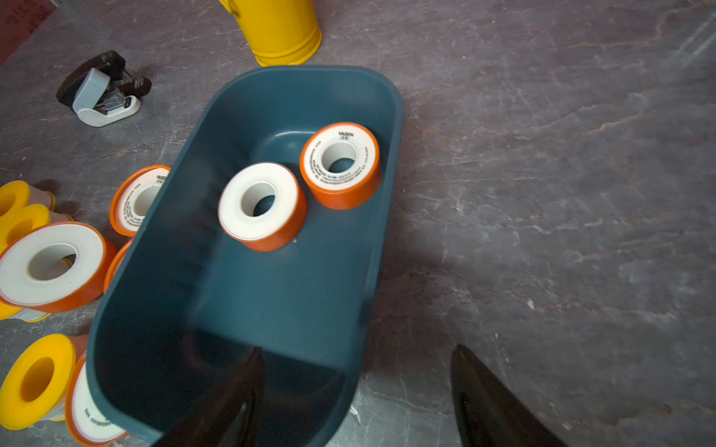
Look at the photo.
If the arm drove the camera straight at either of the stapler or the orange sealing tape roll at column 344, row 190 at the same speed, which would leave more time to stop before impact?
Answer: The stapler
Excluding the object nearer the right edge of the view, which one remains, the stapler or the orange sealing tape roll?
Answer: The stapler
To blur out the stapler for privacy, which half of the image can stay sharp, right or left?
Answer: Right
If you spun the picture half a turn, which of the orange sealing tape roll or the stapler would sit lower in the frame?
Answer: The stapler
